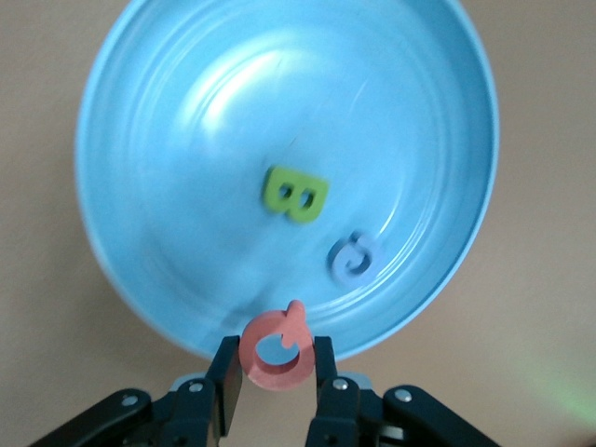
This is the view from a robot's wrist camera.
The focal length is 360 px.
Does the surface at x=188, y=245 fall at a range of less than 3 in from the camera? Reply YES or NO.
NO.
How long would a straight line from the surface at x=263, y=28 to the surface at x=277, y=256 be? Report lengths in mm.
107 mm.
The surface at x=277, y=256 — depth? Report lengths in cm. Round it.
19 cm.
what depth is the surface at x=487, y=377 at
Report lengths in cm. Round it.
28 cm.
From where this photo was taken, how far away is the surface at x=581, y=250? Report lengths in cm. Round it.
27 cm.
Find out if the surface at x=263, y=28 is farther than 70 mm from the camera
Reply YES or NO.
YES.
